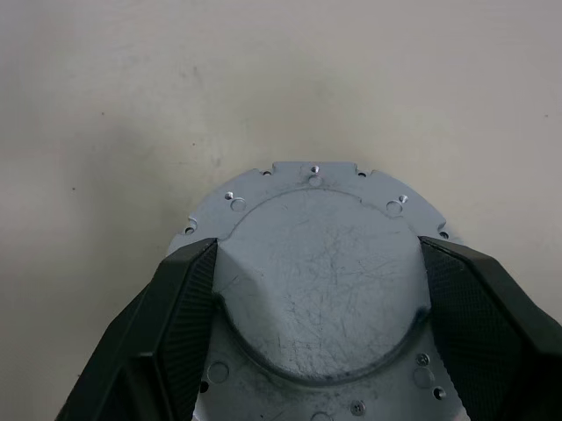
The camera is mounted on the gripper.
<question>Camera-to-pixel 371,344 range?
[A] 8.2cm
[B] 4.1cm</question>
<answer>A</answer>
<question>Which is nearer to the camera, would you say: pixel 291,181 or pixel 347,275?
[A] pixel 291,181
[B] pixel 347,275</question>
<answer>B</answer>
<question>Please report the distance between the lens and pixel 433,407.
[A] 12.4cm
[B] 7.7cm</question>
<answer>B</answer>
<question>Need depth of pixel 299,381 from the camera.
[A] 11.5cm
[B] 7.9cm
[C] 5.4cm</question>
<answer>B</answer>
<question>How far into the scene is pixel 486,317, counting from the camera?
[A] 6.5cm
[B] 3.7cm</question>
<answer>A</answer>
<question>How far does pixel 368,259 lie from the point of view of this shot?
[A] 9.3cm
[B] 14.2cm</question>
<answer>A</answer>
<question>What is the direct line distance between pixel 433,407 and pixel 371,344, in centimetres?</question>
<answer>1.8cm</answer>
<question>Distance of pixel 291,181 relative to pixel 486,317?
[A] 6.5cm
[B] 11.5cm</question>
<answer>A</answer>
